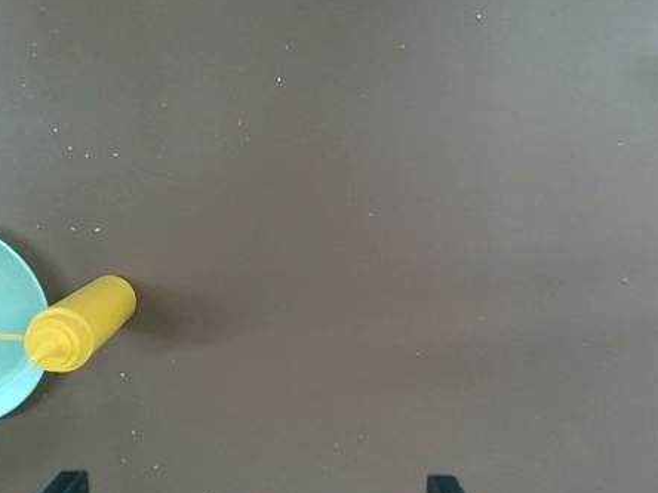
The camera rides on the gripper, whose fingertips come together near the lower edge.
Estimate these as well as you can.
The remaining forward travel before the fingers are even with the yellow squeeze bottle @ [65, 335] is 23.1 centimeters.
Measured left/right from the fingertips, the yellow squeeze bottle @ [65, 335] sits 14.9 centimeters to the left.
